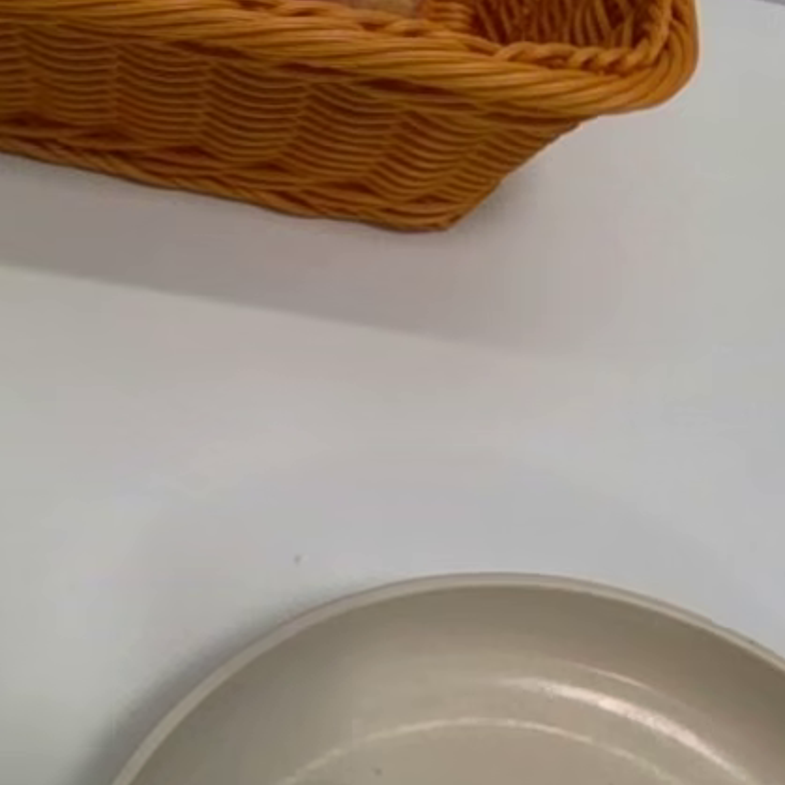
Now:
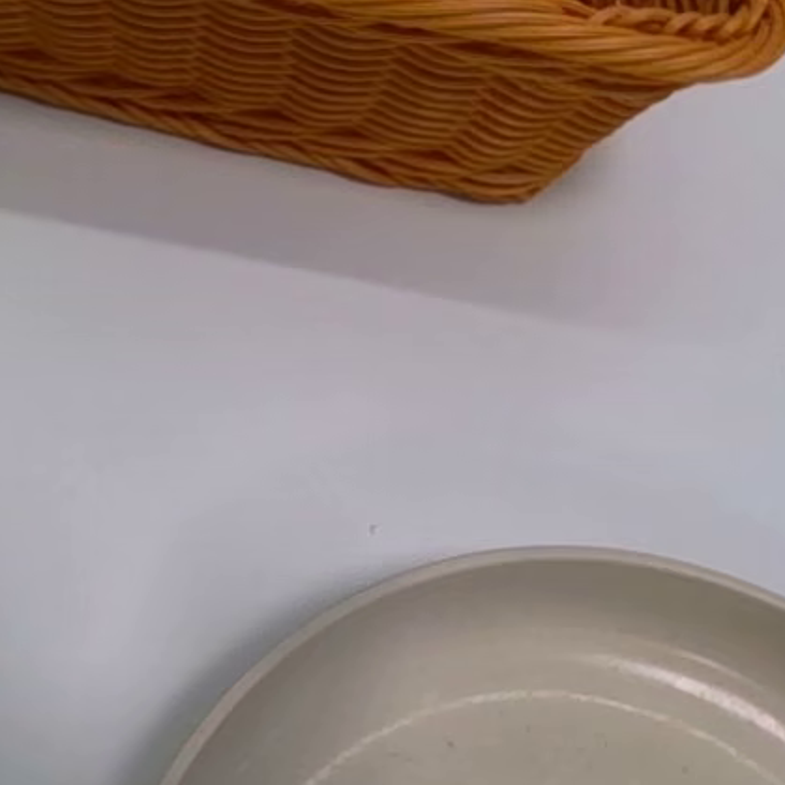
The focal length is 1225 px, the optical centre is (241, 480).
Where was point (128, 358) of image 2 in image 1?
[55, 397]
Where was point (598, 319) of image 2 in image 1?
[520, 343]
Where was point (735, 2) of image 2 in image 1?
[637, 35]
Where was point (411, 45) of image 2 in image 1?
[323, 83]
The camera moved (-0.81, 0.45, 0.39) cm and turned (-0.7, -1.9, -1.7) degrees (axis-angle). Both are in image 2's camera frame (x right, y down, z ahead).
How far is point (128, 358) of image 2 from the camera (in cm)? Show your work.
In image 1: (55, 397)
Lens distortion: small
Without the rotation = (55, 397) rotated by (0.7, 1.9, 1.7) degrees = (99, 377)
Disparity in x = 99 - 128 = -29 px
Pixels from centre = 99 - 241 = -142 px
Depth = (focal length * move right - pixels from centre * move ahead) / disparity = (1225 * (-0.81) - (-142) * 0.39) / (-29) = (-992.25 - (-55.38)) / (-29) = -936.87 / (-29) = 32.3 cm
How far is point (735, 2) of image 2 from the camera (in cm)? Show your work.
In image 1: (637, 35)
Lens distortion: small
Without the rotation = (637, 35) rotated by (0.7, 1.9, 1.7) degrees = (698, 25)
Disparity in x = 698 - 735 = -37 px
Pixels from centre = 698 - 241 = 457 px
Depth = (focal length * move right - pixels from centre * move ahead) / disparity = (1225 * (-0.81) - 457 * 0.39) / (-37) = (-992.25 - 178.23) / (-37) = -1170.48 / (-37) = 31.6 cm
